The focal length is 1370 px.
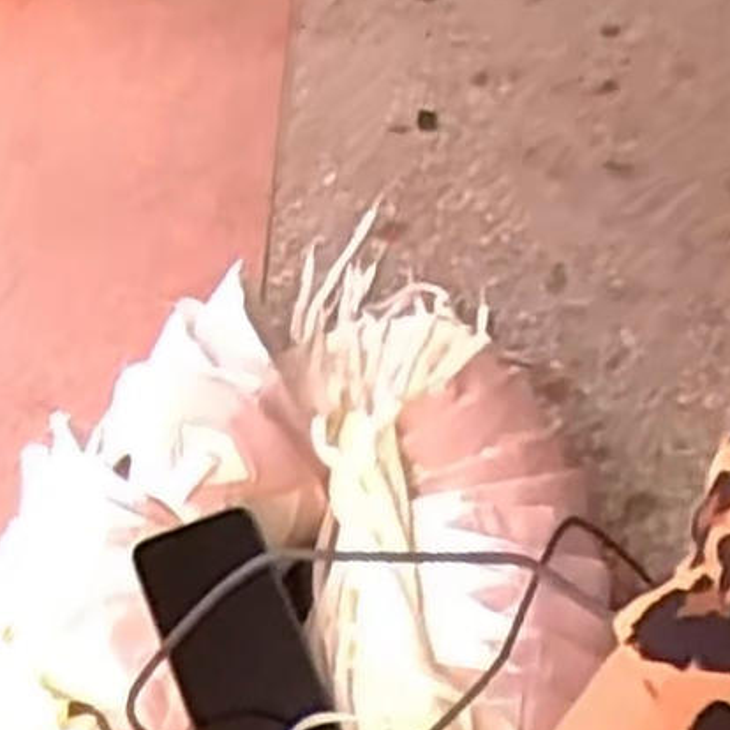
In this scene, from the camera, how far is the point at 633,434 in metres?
1.111

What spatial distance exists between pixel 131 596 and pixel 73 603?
0.171ft

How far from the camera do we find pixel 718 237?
1248 millimetres

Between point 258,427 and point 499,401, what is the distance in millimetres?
166

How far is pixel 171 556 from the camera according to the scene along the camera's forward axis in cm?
83.1

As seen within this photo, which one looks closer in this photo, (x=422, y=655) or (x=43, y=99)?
(x=422, y=655)

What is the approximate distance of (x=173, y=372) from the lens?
91.4 centimetres

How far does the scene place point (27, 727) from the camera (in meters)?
0.815

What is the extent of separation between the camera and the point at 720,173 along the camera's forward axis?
1.300 meters

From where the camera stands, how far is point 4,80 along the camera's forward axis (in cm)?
130.6

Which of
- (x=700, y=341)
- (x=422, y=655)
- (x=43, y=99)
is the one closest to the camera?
(x=422, y=655)

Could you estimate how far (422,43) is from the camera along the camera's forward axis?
1.412m

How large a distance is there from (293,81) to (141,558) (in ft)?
2.118

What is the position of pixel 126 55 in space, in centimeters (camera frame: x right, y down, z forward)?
(-23.9, -31.0, 135.5)

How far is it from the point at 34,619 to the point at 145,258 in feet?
1.368

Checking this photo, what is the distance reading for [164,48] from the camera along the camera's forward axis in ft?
4.468

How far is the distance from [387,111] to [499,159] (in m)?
0.128

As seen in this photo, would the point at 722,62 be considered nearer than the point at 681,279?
No

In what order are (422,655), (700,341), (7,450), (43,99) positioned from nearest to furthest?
(422,655)
(7,450)
(700,341)
(43,99)

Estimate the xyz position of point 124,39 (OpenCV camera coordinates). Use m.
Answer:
(-0.242, -0.327, 1.360)

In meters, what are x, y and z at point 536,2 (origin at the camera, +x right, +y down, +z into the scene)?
(0.185, -0.390, 1.465)

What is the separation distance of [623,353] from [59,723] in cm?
58.4

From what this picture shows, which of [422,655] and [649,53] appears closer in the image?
[422,655]
